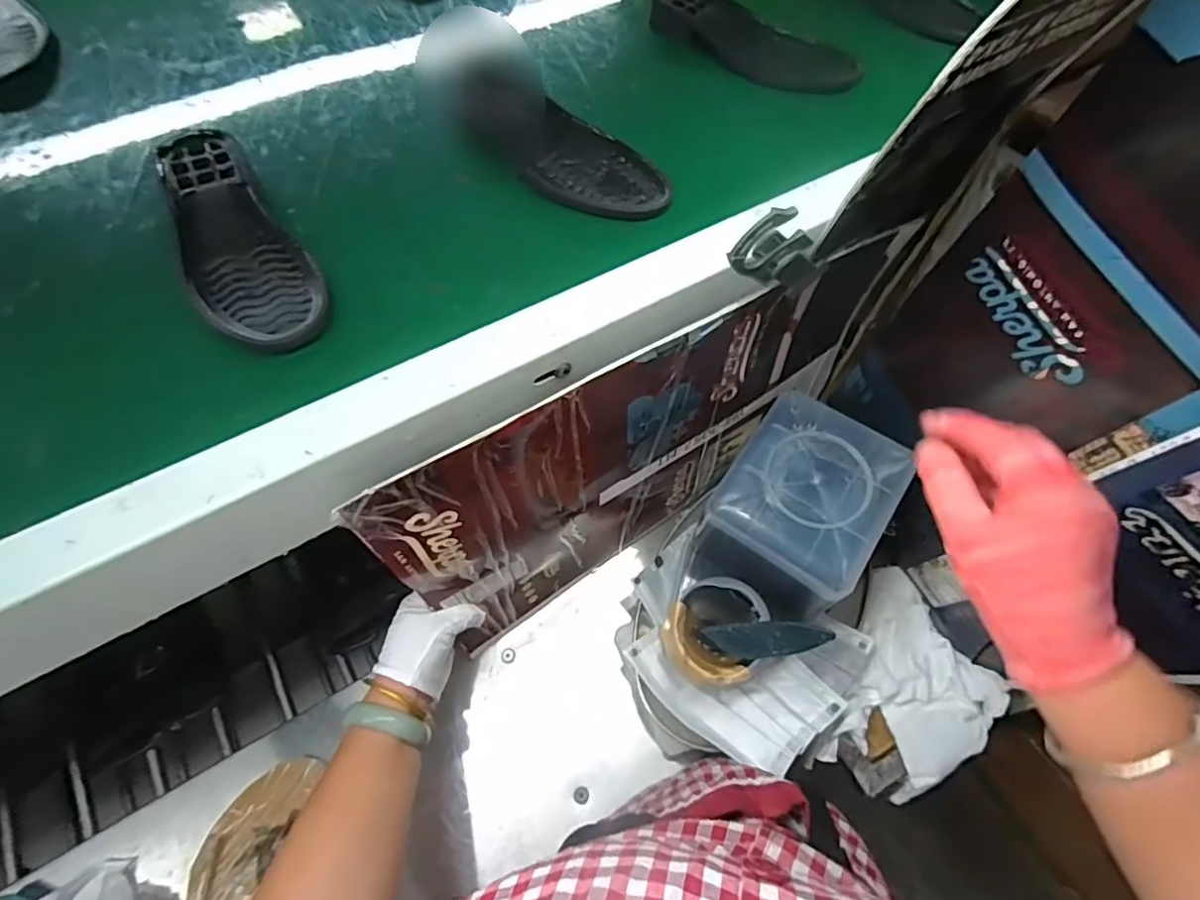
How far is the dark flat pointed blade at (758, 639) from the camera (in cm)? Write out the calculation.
Edges: (703, 642), (834, 633)
Real size: about 11.3 cm
Size in pixels = sqrt((834 - 703)^2 + (642 - 633)^2) = 131 px
Focal length: about 580 px
Depth = focal length * real size / size in pixels = 580 * 11.3 / 131 = 50.0 cm
